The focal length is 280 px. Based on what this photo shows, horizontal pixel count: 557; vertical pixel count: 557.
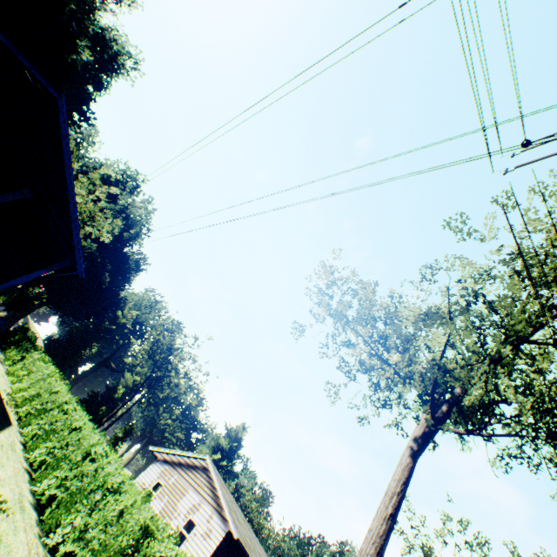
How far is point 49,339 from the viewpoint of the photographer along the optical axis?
66.5 metres

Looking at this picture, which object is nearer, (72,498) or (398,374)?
(72,498)

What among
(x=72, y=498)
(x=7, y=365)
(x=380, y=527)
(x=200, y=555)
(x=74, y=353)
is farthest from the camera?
(x=74, y=353)

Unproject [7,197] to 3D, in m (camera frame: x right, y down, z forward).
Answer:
(-8.56, -2.54, 8.80)

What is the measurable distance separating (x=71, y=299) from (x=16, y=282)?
53.8m

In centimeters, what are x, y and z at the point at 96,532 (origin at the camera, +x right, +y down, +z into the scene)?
(-463, 644, 707)

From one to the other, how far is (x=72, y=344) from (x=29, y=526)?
2980 inches

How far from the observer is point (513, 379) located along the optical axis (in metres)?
7.88

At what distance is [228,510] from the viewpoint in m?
17.5

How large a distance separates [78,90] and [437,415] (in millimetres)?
59635

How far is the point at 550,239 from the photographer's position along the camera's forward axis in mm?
10656

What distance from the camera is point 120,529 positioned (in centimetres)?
699

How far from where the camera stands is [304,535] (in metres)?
66.0

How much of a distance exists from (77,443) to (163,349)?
1724 inches

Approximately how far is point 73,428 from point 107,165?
71631 millimetres

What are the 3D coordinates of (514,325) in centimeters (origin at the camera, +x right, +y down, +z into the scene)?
(619, 122, 729)

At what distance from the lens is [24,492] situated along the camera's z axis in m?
8.80

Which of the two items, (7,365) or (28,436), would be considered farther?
(7,365)

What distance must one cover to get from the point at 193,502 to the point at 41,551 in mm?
14874

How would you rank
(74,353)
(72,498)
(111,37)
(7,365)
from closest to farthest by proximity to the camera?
1. (72,498)
2. (7,365)
3. (111,37)
4. (74,353)

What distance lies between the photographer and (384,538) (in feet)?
24.9

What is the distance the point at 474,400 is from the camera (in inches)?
366
